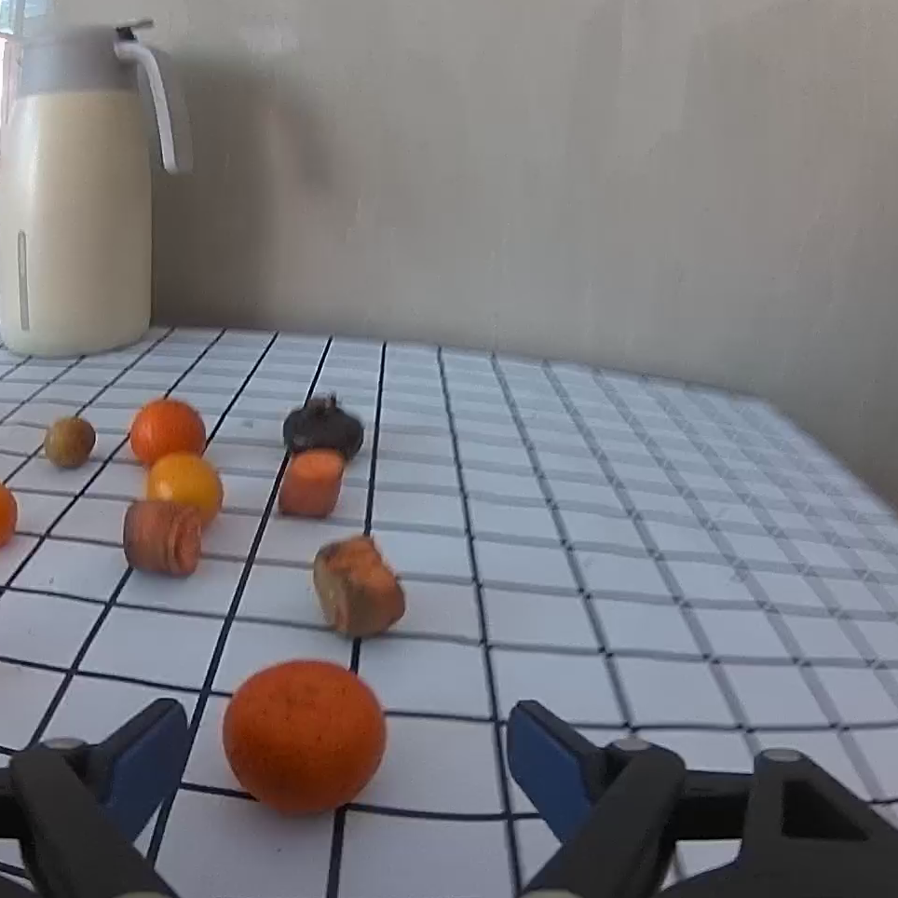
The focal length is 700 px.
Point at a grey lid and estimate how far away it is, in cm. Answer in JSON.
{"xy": [74, 60], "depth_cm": 40.1}
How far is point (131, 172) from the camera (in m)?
0.472
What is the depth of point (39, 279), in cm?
47.5
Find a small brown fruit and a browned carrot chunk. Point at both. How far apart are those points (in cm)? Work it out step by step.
Small brown fruit: pixel (68, 438), depth ~ 34.1 cm
Browned carrot chunk: pixel (358, 590), depth ~ 23.6 cm
Gap across the image ~ 16.6 cm
Depth gap = 34.1 - 23.6 = 10.5 cm
Distance = sqrt(gap across the image**2 + depth gap**2) = sqrt(16.6**2 + 10.5**2) = 19.6 cm
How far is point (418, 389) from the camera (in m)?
0.499
